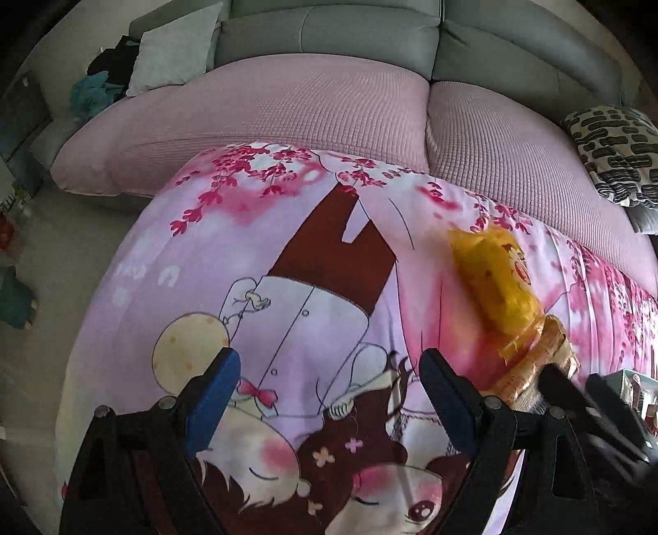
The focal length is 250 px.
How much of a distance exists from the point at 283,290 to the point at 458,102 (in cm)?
56.3

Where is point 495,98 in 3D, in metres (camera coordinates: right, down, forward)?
(0.441, -0.487, 0.419)

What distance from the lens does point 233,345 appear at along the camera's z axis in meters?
0.16

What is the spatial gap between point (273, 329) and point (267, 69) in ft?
2.14

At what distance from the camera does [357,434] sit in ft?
0.46

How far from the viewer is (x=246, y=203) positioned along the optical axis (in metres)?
0.22

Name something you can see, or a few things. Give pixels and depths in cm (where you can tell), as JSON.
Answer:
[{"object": "floor", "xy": [61, 255]}, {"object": "beige packet", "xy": [536, 368], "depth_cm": 12.5}, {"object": "yellow packet", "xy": [493, 283], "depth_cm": 15.4}, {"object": "pink-covered sofa seat", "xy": [329, 107], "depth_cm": 34.4}]

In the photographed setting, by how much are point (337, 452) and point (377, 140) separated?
0.36m

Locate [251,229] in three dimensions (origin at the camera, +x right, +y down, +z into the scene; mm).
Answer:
(-64, -45, 203)

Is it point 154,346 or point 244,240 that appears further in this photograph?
point 244,240

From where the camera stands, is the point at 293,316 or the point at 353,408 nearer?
the point at 353,408

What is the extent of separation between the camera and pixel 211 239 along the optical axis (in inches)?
7.80

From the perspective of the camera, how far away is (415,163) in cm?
30.8

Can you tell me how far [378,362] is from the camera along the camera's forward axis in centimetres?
15.6

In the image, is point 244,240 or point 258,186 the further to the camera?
point 258,186

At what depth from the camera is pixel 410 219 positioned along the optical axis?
21.0 cm

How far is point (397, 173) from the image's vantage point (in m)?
0.25

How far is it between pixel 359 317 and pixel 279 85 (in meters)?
0.50
